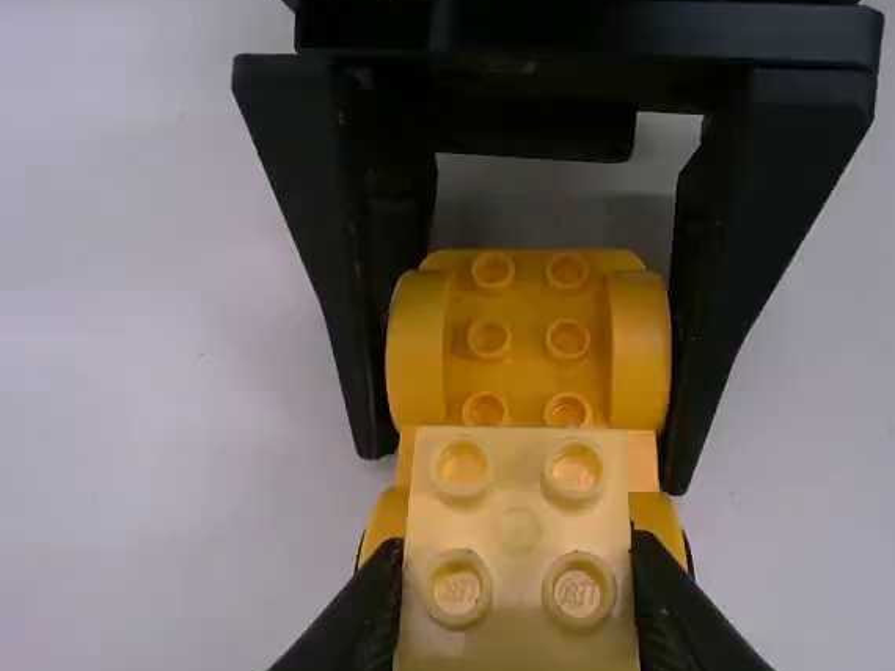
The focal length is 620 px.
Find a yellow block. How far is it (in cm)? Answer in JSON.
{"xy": [528, 337], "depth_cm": 12.7}
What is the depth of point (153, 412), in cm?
14.8
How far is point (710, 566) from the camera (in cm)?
13.0
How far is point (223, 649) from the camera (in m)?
0.126
